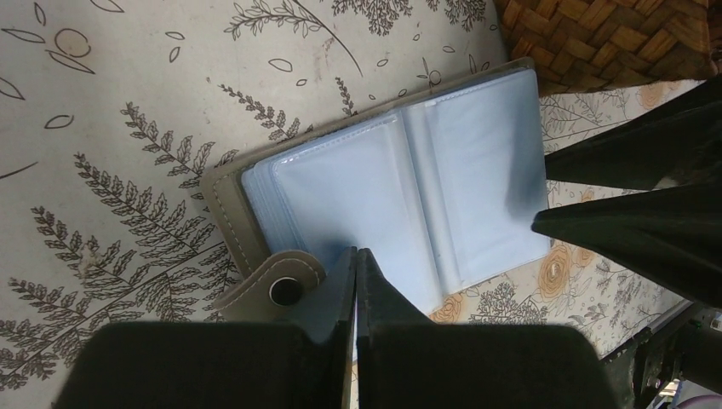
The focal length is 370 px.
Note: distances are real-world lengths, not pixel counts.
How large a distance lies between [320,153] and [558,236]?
11.3cm

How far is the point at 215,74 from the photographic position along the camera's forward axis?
11.8 centimetres

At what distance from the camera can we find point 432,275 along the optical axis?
170 millimetres

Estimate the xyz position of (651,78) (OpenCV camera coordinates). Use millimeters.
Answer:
(122, -55, 153)

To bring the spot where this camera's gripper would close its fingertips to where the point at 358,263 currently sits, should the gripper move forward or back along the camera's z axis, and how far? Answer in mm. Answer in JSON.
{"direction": "back", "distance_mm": 26}

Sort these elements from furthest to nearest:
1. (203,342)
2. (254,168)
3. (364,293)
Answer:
(254,168)
(364,293)
(203,342)

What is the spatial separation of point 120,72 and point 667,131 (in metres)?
0.199

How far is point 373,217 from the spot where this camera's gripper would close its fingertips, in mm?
16

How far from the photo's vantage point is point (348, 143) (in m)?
0.139

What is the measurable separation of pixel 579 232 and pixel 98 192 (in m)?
0.179

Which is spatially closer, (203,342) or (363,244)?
(203,342)

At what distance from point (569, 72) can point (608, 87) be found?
19mm

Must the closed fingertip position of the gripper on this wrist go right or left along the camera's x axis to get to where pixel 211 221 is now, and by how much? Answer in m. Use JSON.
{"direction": "left", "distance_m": 0.050}

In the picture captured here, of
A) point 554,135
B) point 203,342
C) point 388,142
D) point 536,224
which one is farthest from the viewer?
point 554,135

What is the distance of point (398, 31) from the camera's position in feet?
0.497

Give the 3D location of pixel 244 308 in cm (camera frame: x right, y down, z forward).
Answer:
(-4.0, 3.4, 12.3)

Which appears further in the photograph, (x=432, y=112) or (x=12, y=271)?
(x=432, y=112)

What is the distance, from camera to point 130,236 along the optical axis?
11.3 centimetres

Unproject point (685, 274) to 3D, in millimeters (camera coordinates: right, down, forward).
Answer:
(132, 27, 148)

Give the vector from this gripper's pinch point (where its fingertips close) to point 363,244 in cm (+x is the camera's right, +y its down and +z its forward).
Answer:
(0.2, -0.4, 0.2)

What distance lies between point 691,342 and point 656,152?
14.31 inches

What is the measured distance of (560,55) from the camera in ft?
0.558

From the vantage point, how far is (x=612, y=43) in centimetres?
15.0

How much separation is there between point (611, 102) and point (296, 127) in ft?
0.775

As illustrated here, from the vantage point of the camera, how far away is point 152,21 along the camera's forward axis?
10.6cm

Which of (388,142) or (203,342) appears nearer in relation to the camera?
(203,342)

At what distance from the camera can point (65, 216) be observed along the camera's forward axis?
103 millimetres
